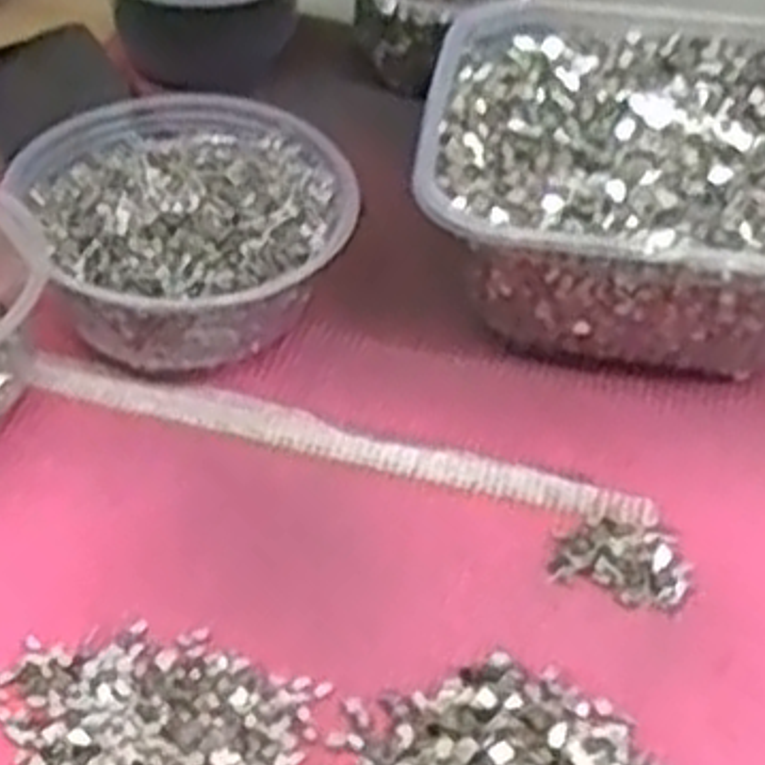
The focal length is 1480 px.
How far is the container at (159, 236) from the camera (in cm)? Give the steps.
Endpoints: (5, 191), (360, 191)
Actual size ≈ 14.5 cm
Apparent size = 360 - 5 = 355 px
Distance = focal length × actual size / apparent size = 1480 × 14.5 / 355 = 60.5 cm
